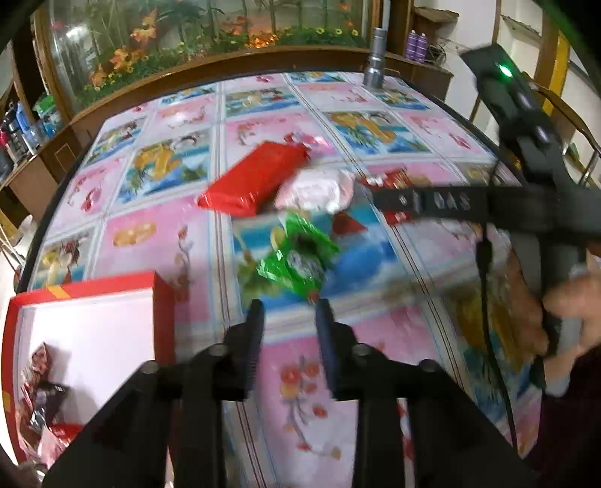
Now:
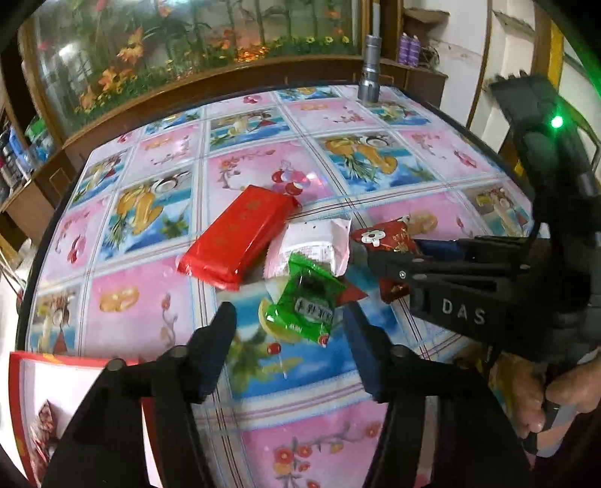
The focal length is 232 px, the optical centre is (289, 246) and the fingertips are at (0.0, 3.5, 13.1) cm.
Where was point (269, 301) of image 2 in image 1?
[281, 228]
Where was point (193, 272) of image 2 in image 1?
[211, 205]
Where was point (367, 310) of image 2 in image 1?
[367, 240]
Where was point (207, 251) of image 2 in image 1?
[226, 187]
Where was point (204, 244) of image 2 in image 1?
[223, 182]
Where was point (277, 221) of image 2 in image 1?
[289, 168]
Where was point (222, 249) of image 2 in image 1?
[240, 184]
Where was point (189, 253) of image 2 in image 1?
[209, 191]
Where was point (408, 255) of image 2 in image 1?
[407, 190]
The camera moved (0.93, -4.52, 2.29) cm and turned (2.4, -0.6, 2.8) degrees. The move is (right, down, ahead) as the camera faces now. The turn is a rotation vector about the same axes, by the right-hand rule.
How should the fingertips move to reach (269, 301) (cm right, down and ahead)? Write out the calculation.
In image 1: (281, 228)
Lens distortion: small
Corrected for the turn = (281, 228) rotated by (-2.4, 0.6, -2.8) degrees = (283, 238)
Shift in y = 238 − 301 = -63 px
Pixels from centre = 238 − 246 = -8 px
Depth = (focal length × move down − pixels from centre × move ahead) ÷ shift = (232 × (-4.52) − (-8) × 2.29) ÷ (-63) = (-1048.64 − (-18.32)) ÷ (-63) = -1030.32 ÷ (-63) = 16.4 cm
Right of the camera = (x − centre x) × depth ÷ focal length = (269 − 289) × 16.4 ÷ 232 = -1.4 cm
Down from the camera = (y − centre y) × depth ÷ focal length = (301 − 246) × 16.4 ÷ 232 = 3.9 cm
From the fingertips = (right, down, depth) − fingertips = (-1.4, 3.9, 16.4) − (0.0, 3.5, 13.1) = (-1.4, 0.4, 3.3) cm
Between the fingers? no
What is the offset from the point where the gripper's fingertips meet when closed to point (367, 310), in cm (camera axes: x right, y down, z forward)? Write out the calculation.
In image 1: (367, 240)
Lens distortion: too large to triangulate
Depth by eye ≈ 15.4 cm
Right of the camera ≈ 5.6 cm
Down from the camera ≈ 4.6 cm
From the fingertips = (right, down, depth) − fingertips = (5.6, 4.6, 15.4) − (0.0, 3.5, 13.1) = (5.6, 1.1, 2.3) cm
Between the fingers? no
